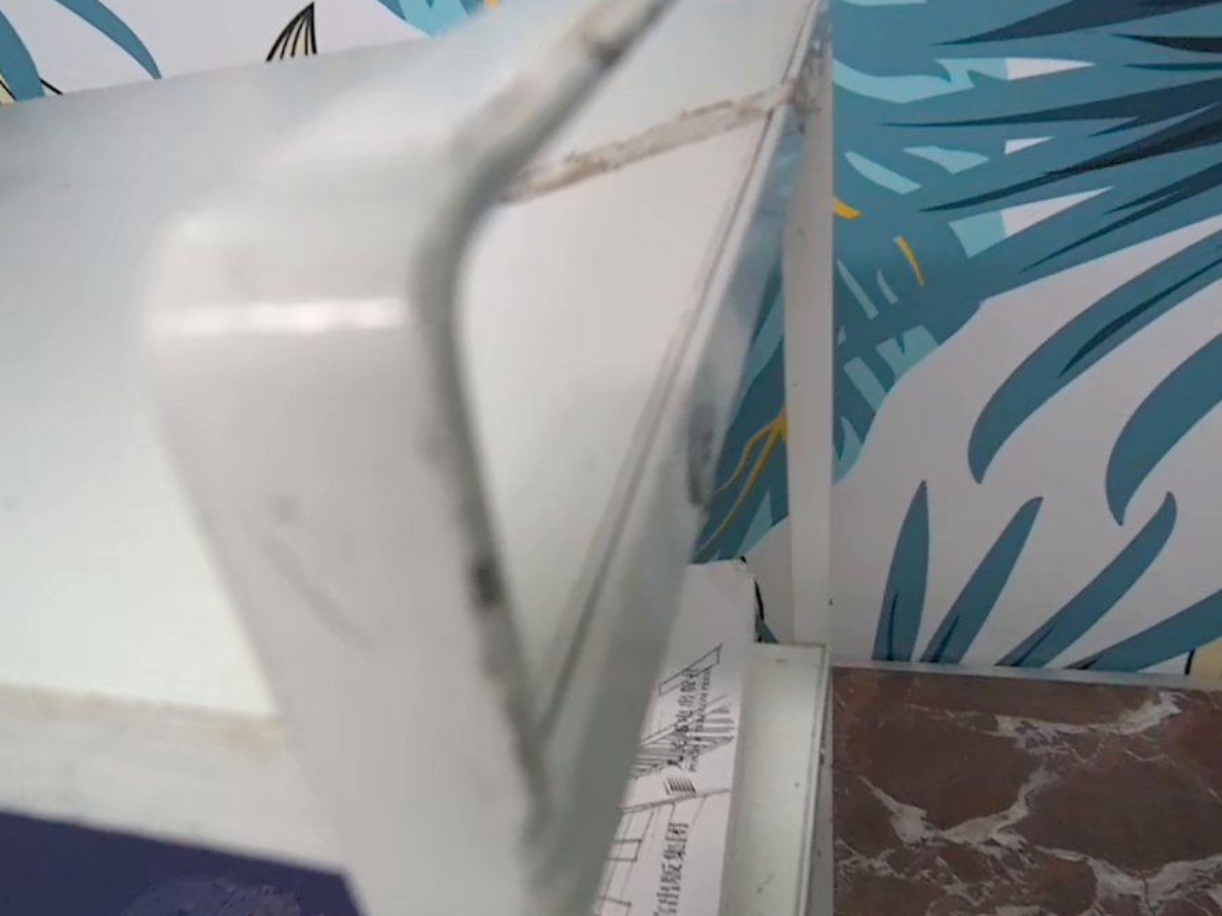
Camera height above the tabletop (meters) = 0.383
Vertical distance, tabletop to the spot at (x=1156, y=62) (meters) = 0.273
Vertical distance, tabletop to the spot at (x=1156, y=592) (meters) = 0.031
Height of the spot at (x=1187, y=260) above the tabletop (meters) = 0.198
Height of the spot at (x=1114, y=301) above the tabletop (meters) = 0.182
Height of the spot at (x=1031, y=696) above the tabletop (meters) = 0.000
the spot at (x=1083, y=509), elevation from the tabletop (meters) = 0.079
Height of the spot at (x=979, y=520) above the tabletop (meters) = 0.073
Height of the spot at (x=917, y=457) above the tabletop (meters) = 0.109
